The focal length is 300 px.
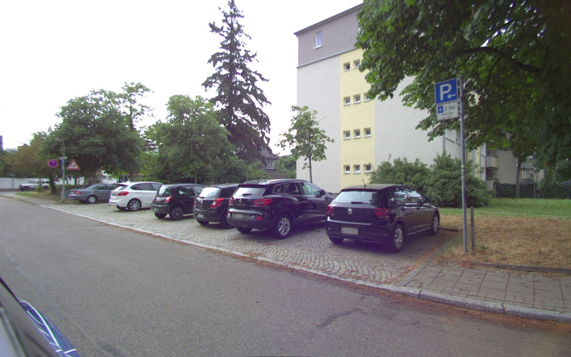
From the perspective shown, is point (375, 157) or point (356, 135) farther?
point (356, 135)

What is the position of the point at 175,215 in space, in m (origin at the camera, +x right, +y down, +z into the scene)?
(-4.27, 1.48, 11.97)

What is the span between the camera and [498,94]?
8795 millimetres

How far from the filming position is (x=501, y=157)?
3615cm

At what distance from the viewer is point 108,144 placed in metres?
23.3

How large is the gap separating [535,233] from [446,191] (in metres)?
10.2

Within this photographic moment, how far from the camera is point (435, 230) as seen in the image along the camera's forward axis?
318 inches

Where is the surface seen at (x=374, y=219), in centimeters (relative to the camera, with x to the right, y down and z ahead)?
(201, 87, 636)

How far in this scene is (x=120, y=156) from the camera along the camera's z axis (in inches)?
1024

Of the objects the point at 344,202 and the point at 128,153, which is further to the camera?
the point at 128,153

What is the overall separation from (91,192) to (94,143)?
152 inches

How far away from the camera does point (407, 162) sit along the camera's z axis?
21133 millimetres

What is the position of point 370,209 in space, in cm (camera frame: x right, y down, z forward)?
(191, 66, 633)

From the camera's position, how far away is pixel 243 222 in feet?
26.1

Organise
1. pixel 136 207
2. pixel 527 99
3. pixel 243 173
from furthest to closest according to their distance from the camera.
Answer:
pixel 243 173, pixel 136 207, pixel 527 99

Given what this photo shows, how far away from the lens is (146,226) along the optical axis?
10.8 m

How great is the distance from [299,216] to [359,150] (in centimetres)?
1629

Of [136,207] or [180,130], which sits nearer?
[136,207]

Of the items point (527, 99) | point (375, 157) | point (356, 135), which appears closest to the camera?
point (527, 99)

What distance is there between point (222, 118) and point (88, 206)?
2395 cm

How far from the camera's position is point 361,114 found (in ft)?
77.3

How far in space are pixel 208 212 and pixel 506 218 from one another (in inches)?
403

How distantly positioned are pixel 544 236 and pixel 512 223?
2.80 metres
